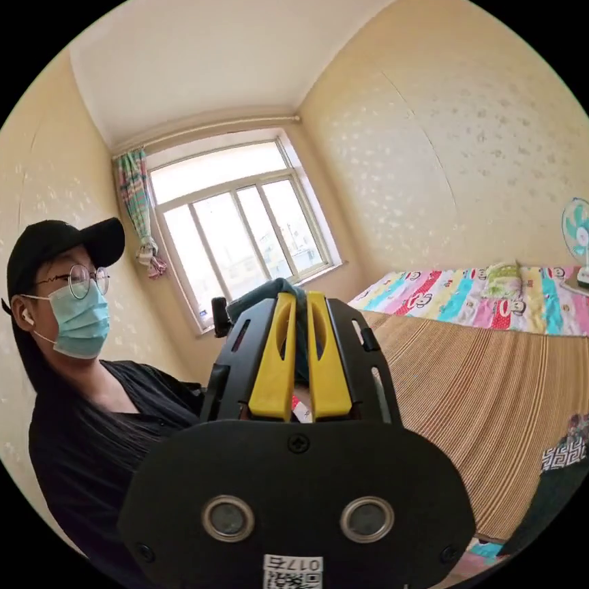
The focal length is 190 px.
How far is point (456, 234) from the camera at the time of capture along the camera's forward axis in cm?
127.0

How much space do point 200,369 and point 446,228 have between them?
2886 millimetres

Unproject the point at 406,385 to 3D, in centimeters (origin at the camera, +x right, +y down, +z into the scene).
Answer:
(50.9, 41.3, 72.4)

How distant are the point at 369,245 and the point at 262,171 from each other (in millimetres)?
1711

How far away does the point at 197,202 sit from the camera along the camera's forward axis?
1.975 meters

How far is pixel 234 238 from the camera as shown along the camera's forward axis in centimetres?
214.4

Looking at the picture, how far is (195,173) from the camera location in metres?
1.937

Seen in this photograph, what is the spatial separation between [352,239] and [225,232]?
1.650m

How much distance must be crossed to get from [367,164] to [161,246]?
2385 millimetres

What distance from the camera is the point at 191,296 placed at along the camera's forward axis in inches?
75.98

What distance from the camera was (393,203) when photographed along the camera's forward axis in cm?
171.0

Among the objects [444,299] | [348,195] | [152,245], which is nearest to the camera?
[444,299]

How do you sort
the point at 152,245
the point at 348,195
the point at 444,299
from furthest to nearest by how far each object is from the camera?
1. the point at 348,195
2. the point at 152,245
3. the point at 444,299

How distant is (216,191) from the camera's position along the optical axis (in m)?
2.040

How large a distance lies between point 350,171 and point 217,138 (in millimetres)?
1697

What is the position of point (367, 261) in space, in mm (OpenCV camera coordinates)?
(971, -440, 2410)

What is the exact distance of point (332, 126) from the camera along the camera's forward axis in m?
1.765

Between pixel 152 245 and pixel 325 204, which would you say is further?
pixel 325 204

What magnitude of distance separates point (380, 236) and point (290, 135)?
1858 millimetres

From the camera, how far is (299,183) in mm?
2380

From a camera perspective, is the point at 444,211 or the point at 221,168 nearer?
the point at 444,211

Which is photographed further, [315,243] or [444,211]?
[315,243]

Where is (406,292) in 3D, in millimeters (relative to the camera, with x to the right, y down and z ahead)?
(982, -17, 1510)
